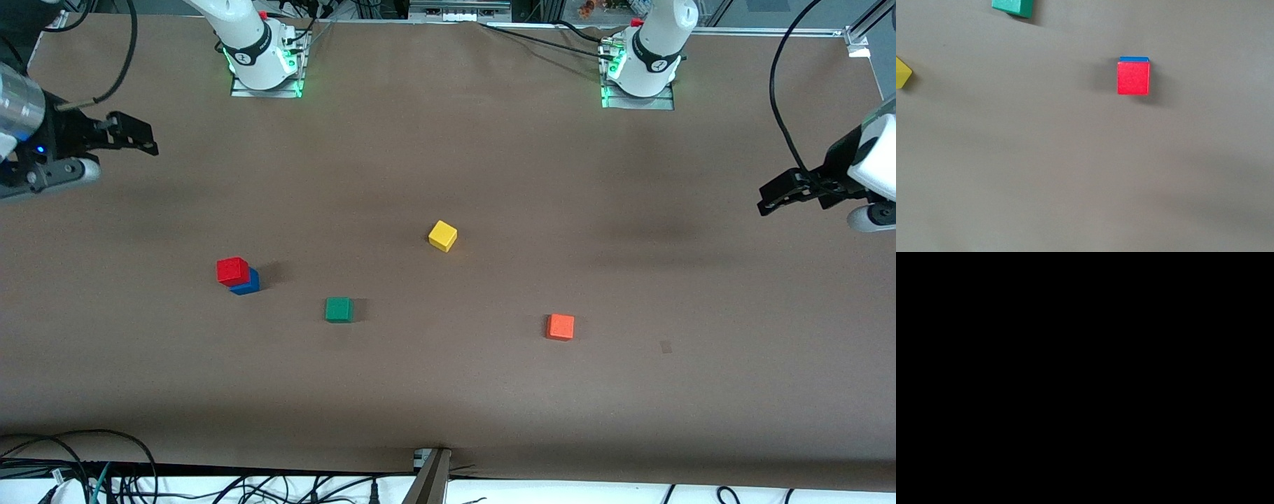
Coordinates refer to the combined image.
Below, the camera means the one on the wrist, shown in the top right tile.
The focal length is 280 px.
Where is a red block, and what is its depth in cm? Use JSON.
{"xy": [1133, 77], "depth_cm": 44.4}
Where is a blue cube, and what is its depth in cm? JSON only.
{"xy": [1133, 59], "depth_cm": 47.3}
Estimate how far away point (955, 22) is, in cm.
51.7
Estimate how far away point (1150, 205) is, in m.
0.614
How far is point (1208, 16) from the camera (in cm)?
48.3
